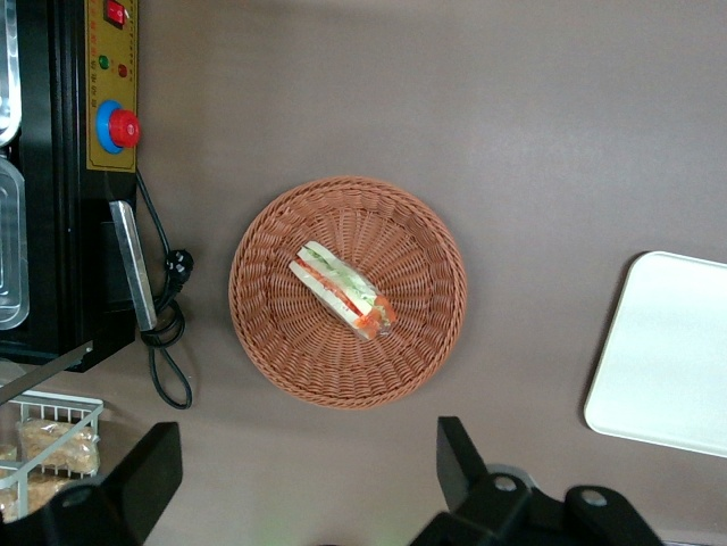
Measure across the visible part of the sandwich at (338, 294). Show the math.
Actual size: about 5.2 cm
Endpoints: (327, 307), (358, 273)
Size in the image = sqrt((358 - 327)^2 + (307 - 273)^2) = 46 px
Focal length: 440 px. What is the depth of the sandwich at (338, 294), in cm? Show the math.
Depth = focal length * actual size / size in the image = 440 * 5.2 / 46 = 49.7 cm
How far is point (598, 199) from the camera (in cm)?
56.6
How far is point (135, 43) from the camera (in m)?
0.528
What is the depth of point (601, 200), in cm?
56.7
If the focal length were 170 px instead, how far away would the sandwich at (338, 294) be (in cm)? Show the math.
Depth = focal length * actual size / size in the image = 170 * 5.2 / 46 = 19.2 cm
